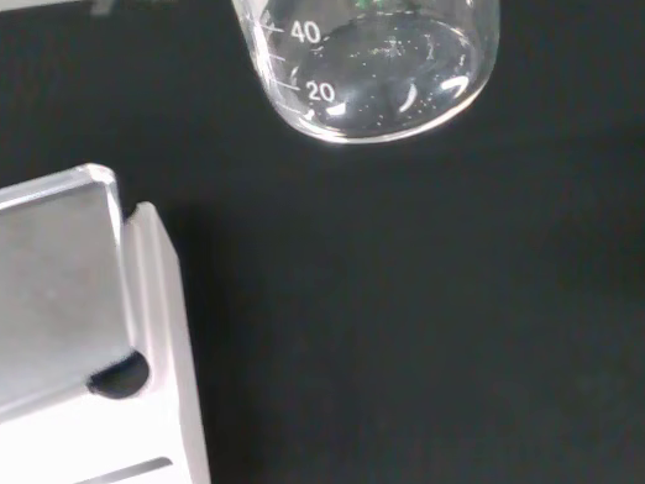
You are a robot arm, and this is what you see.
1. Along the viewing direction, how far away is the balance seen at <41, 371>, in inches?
14 inches
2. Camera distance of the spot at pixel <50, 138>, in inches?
24 inches
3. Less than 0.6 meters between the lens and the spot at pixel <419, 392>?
Yes
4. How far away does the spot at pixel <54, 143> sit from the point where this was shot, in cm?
61 centimeters
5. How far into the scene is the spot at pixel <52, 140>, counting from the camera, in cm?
62 centimeters
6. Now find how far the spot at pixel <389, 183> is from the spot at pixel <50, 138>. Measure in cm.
29 centimeters
